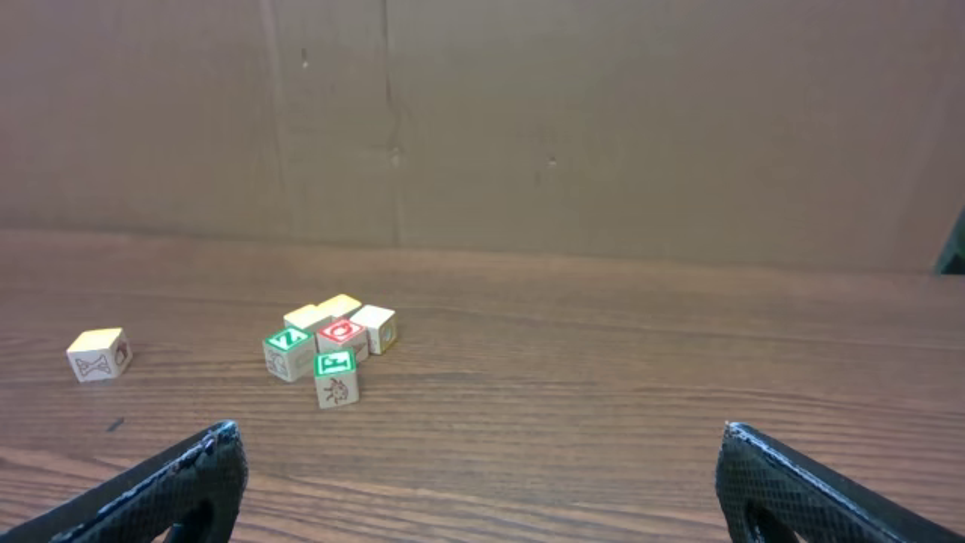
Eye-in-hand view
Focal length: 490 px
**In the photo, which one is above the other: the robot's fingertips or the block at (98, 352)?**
The block at (98, 352)

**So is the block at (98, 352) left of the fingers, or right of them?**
Left

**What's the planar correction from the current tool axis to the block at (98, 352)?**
Left by 307 mm; down by 150 mm

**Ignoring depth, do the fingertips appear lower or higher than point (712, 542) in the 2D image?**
Higher

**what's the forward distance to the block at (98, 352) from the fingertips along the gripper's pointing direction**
Approx. 252 mm

